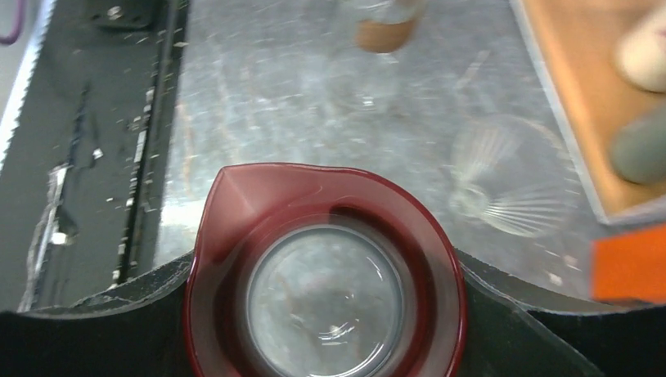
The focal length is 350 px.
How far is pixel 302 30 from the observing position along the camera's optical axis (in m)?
0.391

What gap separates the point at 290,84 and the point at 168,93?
122 mm

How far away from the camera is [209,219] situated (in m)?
0.101

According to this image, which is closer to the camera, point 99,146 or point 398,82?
point 99,146

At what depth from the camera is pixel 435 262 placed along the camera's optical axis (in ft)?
0.349

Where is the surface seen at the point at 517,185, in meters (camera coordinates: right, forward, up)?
(0.180, 0.344, 0.003)

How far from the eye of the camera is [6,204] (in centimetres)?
29.5

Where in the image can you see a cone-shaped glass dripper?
(510, 182)

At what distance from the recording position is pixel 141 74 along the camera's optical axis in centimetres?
35.3

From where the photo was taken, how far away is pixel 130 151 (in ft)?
1.067

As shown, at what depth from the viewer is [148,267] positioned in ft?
0.959

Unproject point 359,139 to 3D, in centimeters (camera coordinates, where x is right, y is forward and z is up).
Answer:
(2.6, 34.9, 4.8)

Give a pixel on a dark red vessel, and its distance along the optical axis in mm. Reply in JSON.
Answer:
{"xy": [255, 191], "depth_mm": 106}

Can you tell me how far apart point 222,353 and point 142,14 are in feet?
1.320

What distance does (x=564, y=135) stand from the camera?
0.369m

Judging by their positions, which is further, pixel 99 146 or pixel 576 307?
pixel 99 146

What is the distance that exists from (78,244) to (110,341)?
29.1 centimetres

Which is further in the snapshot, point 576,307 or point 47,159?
point 47,159

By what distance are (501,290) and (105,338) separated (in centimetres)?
8.0
